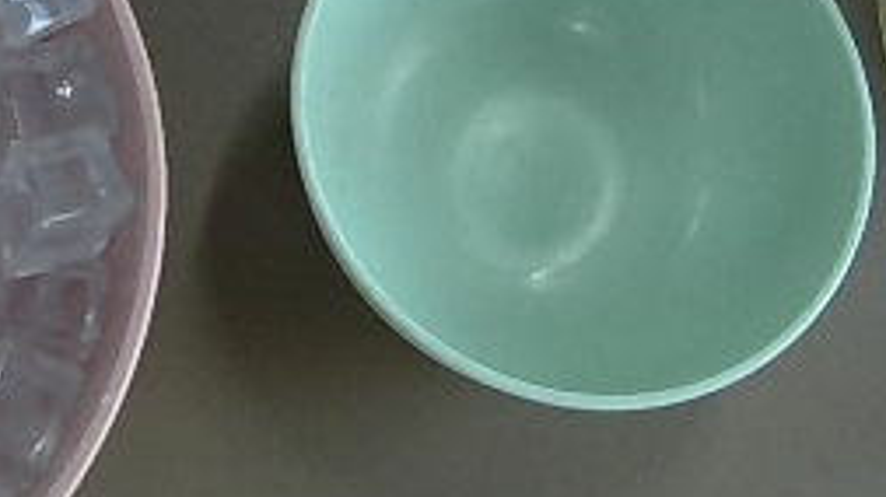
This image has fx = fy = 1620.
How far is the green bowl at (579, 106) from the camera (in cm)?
37.5
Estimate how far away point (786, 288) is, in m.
0.363
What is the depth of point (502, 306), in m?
0.387
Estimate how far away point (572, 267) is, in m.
0.396
